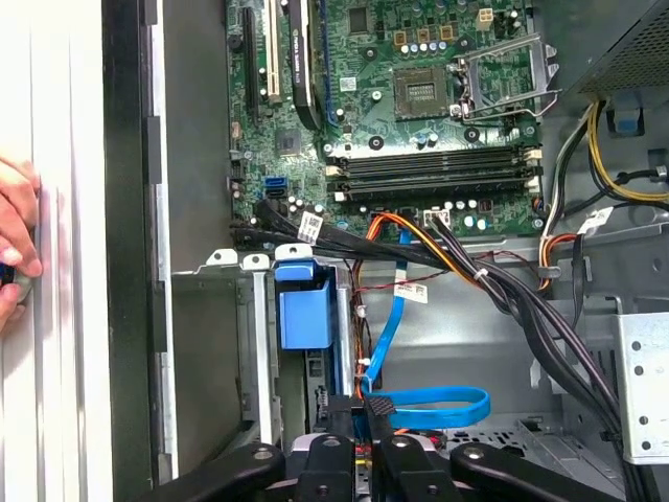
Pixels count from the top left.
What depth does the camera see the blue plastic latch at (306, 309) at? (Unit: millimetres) 190
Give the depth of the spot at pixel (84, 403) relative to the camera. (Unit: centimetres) 36.7
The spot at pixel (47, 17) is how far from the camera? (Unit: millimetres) 394
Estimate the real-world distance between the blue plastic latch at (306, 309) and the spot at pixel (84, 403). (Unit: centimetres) 29.5
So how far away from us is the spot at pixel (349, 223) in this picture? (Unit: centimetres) 33.0
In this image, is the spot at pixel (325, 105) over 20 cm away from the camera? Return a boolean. True
